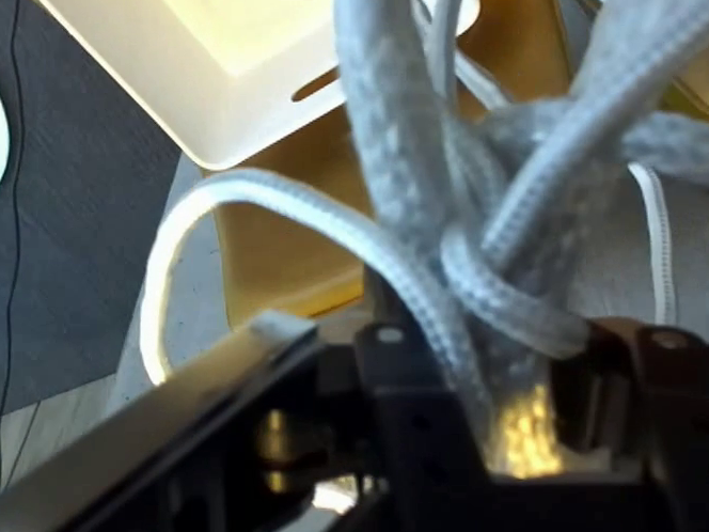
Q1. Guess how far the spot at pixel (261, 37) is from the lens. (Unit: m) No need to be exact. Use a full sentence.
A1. In camera coordinates, the spot at pixel (261, 37) has a depth of 0.77 m.

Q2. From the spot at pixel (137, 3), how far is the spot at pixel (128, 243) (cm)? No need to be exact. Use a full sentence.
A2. Going straight from the spot at pixel (137, 3) to the spot at pixel (128, 243) covers 117 cm.

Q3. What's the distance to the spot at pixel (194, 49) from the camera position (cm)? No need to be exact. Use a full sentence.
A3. The spot at pixel (194, 49) has a depth from the camera of 76 cm.

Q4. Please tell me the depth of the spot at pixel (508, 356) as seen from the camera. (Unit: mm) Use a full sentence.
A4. The distance between the lens and the spot at pixel (508, 356) is 139 mm.

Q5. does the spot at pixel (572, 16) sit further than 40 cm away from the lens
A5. Yes.

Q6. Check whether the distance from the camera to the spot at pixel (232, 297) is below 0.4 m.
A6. No.

